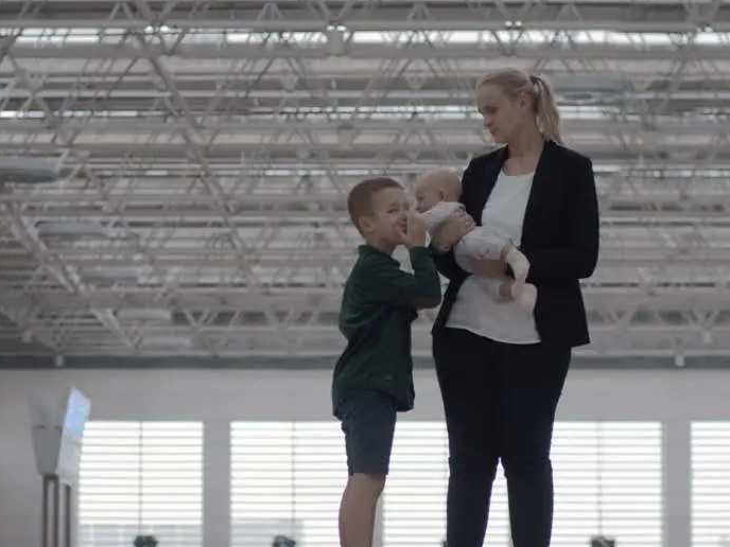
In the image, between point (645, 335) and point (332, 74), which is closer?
point (332, 74)

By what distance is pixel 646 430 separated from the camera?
182 feet

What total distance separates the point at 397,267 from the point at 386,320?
195mm

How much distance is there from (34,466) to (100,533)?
9.28 ft

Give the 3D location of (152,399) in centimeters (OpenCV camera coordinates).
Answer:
(-623, 368, 5624)

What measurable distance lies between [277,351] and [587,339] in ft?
163

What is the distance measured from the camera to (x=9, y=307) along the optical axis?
49.7 m

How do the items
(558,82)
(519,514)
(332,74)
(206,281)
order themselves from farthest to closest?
(206,281) > (332,74) > (558,82) > (519,514)

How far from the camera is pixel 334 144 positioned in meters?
33.1

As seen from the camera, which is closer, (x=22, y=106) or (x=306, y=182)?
(x=22, y=106)

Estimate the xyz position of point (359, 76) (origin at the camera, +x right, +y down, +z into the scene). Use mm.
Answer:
(-93, -3175, 30941)

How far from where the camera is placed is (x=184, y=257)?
44.1 metres

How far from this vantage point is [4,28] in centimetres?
2515

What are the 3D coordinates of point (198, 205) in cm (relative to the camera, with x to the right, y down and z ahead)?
(-333, -137, 3852)

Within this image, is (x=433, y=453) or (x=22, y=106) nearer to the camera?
(x=22, y=106)

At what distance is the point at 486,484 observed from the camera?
6433mm

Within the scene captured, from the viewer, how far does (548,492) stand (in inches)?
250

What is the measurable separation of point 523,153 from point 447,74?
905 inches

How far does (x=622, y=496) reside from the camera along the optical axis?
55.2 metres

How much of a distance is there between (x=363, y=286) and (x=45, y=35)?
23.2 metres

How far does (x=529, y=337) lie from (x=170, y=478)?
164 ft

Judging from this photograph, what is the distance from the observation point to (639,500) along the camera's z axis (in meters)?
55.1

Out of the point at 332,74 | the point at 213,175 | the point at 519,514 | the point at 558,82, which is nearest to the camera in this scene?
the point at 519,514
